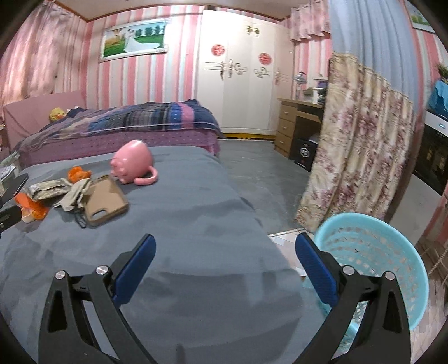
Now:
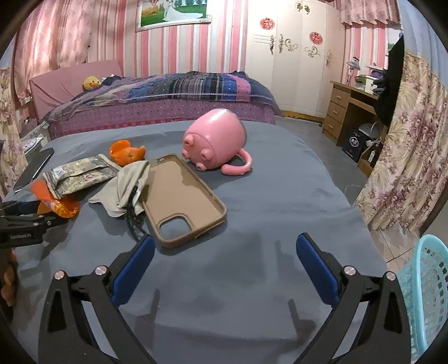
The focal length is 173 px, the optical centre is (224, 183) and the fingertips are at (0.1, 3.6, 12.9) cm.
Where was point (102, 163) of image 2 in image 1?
[62, 183]
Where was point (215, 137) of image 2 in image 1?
[128, 160]
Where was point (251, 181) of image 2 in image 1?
[155, 187]
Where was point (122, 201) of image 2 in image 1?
[71, 201]
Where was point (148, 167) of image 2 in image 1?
[89, 182]
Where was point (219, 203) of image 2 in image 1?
[125, 200]
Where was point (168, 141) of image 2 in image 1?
[107, 166]
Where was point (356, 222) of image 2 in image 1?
[231, 209]
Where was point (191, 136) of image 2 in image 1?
[114, 160]
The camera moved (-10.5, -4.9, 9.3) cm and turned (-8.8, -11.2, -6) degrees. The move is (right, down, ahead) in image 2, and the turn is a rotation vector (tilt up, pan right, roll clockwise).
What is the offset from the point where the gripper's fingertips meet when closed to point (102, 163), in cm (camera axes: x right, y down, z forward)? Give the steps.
Match in image 1: (62, 183)
Lens distortion: too large to triangulate
Depth ≈ 23.3 cm
Right of the camera ≈ -20.3 cm
Down from the camera ≈ -3.3 cm
Offset = (right, down, depth) − fingertips = (-20.3, -3.3, 23.3) − (0.1, 3.6, 12.9) = (-20.4, -6.9, 10.4) cm
If I closed now, would that point be between the fingertips? no
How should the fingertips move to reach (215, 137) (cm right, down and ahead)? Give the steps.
Match in image 1: (128, 160)
Lens distortion: too large to triangulate
Depth ≈ 21.2 cm
Right of the camera ≈ -1.1 cm
Down from the camera ≈ -5.8 cm
Offset = (right, down, depth) − fingertips = (-1.1, -5.8, 21.2) − (0.1, 3.6, 12.9) = (-1.2, -9.4, 8.3) cm
If I closed now, would that point be between the fingertips? no
